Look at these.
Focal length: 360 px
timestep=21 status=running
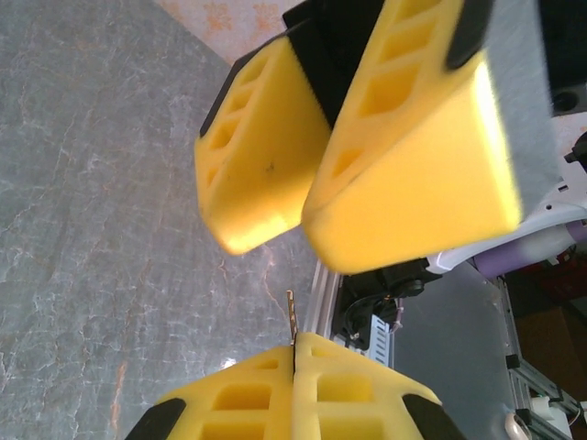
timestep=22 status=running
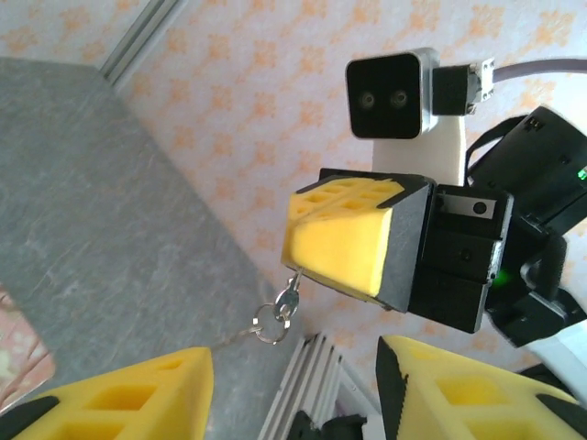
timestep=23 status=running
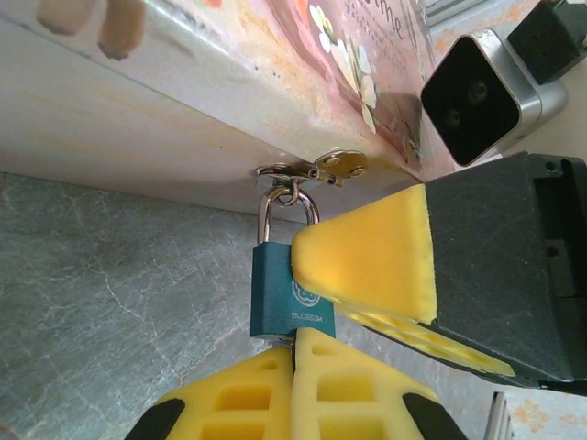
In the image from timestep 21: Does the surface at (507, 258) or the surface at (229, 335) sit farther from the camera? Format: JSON {"answer": "surface at (507, 258)"}
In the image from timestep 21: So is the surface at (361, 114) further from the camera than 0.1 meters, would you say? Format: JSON {"answer": false}
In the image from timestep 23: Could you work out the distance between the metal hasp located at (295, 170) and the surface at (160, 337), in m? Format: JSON {"answer_m": 0.078}
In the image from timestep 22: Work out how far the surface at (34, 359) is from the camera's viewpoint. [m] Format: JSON {"answer_m": 0.296}
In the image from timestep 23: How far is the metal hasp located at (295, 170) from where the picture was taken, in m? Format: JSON {"answer_m": 0.116}
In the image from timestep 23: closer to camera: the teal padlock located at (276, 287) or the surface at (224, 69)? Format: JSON {"answer": "surface at (224, 69)"}
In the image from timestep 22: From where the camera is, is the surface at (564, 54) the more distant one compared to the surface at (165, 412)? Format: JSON {"answer": true}
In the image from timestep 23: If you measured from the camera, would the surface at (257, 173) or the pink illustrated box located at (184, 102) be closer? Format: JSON {"answer": "pink illustrated box located at (184, 102)"}
